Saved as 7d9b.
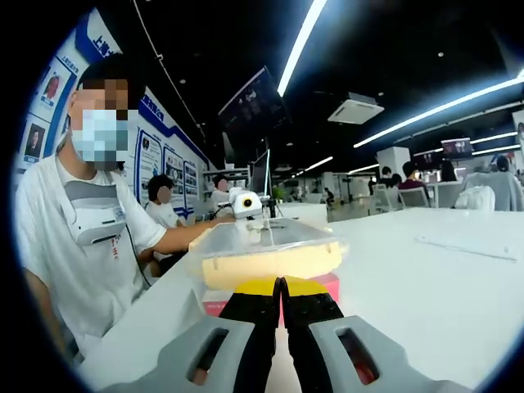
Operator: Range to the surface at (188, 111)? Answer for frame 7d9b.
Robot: 290 centimeters
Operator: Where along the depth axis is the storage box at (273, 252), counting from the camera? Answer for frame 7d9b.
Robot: 13 centimeters
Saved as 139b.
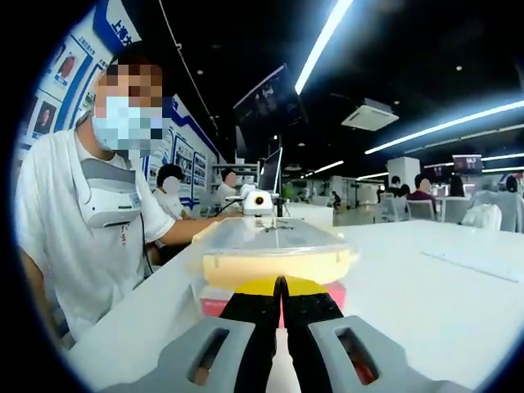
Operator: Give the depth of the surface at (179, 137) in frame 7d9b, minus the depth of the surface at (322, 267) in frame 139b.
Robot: 293 centimeters
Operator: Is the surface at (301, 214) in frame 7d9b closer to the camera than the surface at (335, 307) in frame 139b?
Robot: no
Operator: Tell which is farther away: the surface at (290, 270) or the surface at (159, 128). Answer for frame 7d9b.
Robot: the surface at (159, 128)
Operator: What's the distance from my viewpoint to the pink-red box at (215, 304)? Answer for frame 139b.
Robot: 13 centimeters
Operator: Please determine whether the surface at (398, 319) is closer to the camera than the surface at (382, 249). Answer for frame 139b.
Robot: yes
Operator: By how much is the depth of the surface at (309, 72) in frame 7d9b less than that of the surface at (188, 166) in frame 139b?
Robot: 100 centimeters
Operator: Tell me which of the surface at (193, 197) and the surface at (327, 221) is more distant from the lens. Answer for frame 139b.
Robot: the surface at (193, 197)
